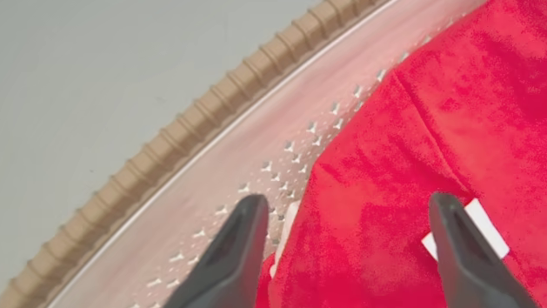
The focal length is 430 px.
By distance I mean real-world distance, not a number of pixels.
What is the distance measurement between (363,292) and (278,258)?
0.040 metres

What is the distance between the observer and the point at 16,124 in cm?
36.4

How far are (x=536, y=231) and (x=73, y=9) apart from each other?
1.240ft

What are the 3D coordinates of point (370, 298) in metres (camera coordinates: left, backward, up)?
(-0.040, -0.168, -0.060)

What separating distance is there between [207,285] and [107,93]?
0.986 feet

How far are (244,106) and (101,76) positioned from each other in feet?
0.794

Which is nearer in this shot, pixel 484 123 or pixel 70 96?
pixel 484 123

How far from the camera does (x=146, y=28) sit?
0.360 meters

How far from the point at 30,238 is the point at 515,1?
34.0cm

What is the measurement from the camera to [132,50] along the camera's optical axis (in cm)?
35.8

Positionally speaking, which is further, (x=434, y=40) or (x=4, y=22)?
(x=4, y=22)

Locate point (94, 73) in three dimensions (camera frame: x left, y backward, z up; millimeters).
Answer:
(134, -360, 61)

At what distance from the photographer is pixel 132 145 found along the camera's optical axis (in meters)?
0.335

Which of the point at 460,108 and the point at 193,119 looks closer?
the point at 193,119

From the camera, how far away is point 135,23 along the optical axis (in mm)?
364

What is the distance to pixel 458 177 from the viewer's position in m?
0.165

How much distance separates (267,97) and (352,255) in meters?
0.074

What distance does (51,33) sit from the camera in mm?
381

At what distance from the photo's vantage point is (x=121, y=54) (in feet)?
1.178

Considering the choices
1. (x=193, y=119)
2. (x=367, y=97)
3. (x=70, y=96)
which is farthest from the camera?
(x=70, y=96)

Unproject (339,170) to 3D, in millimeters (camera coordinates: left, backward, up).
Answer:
(-29, -186, -7)

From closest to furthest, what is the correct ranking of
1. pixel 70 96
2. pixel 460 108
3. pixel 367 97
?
pixel 460 108
pixel 367 97
pixel 70 96

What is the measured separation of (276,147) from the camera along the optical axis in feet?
0.596
